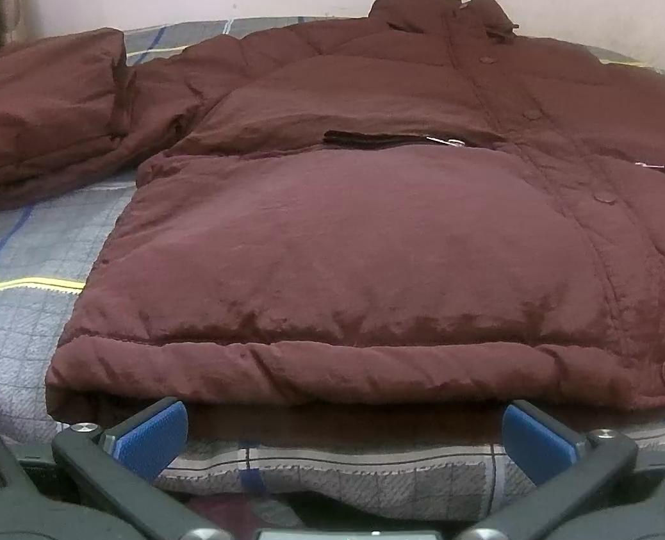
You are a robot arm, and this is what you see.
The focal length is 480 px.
Seen from the camera, the spot at pixel (84, 334) lies at a depth of 17.4 centimeters.
The segment joining the spot at pixel (538, 394) and the spot at pixel (459, 489) has a length of 5.2 centimeters.
The spot at pixel (609, 311) and the spot at pixel (317, 278) are 13.7 centimeters apart.
Between the spot at pixel (329, 445) and the spot at pixel (182, 16), the distance is 71.5 centimeters.
Between the spot at pixel (609, 311) and the spot at pixel (182, 16), the one that lies farther from the camera is the spot at pixel (182, 16).
Measured from the camera, the spot at pixel (459, 489) is 17.9 centimeters away.
Looking through the camera, the spot at pixel (317, 278) is about 19.4 centimeters away.
Looking through the camera, the spot at pixel (329, 445) is about 18.0 centimeters away.
